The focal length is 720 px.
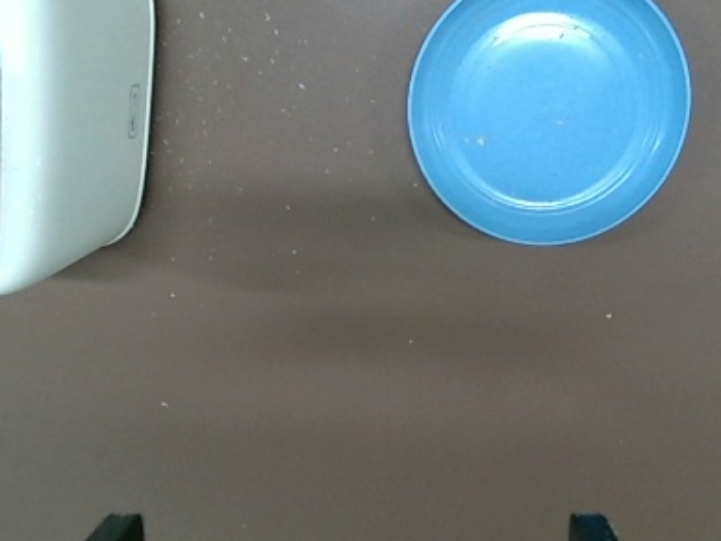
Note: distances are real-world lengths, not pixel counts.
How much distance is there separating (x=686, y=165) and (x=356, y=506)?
15.68 inches

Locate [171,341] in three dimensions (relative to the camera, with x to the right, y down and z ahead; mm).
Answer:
(-156, 59, 609)

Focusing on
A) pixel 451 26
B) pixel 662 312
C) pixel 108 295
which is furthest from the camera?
pixel 108 295

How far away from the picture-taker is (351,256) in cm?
57.0

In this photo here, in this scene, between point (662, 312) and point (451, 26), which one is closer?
point (451, 26)

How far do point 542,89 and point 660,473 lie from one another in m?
0.344

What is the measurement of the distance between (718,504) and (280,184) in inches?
18.24

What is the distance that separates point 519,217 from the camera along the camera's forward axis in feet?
1.751

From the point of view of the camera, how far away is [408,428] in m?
0.613

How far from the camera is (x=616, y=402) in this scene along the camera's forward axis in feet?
1.927

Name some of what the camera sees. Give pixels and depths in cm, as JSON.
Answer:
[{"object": "toaster", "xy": [56, 65], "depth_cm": 40.2}]

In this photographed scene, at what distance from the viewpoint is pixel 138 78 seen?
0.505 metres

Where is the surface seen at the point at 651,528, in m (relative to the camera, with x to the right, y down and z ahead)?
(0.257, 0.229, 0.621)

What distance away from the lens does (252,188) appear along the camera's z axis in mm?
560

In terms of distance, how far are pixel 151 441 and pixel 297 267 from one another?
0.211m

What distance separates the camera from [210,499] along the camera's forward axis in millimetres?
654

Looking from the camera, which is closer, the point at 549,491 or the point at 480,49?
the point at 480,49

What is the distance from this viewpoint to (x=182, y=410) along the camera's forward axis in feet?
2.058
